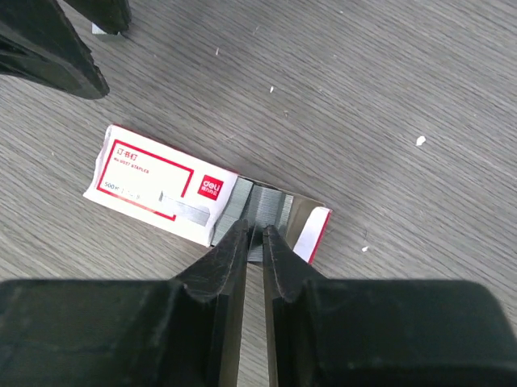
1. tcp to the grey staples seen at (262, 211) along the approach axis, how far
[metres] Answer in a sentence.
Counting only the direction the gripper points, the grey staples seen at (262, 211) are ahead of the jaw tips by 0.011 metres.
2. Lateral offset direction of the red-and-white box seen at (153, 189) relative to the TCP: left or right? Answer in a sentence.
The lateral correction needed for the red-and-white box seen at (153, 189) is to the left.
3. how much do we shift the wrist sideways to center the fingers on the grey staples seen at (262, 211)
[metres] Answer in a sentence.
The left-right offset of the grey staples seen at (262, 211) with respect to the end effector is 0.004 metres right.
